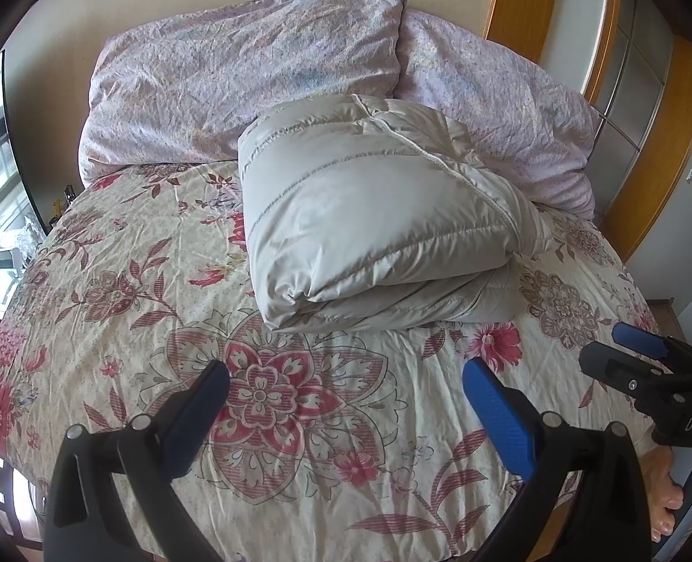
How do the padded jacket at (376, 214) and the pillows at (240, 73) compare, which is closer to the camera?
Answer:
the padded jacket
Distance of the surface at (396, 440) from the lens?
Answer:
17.9 cm
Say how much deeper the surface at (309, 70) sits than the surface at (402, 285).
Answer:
13.7 cm
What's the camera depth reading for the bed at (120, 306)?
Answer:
21.3 cm
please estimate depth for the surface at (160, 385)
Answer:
17.8 cm
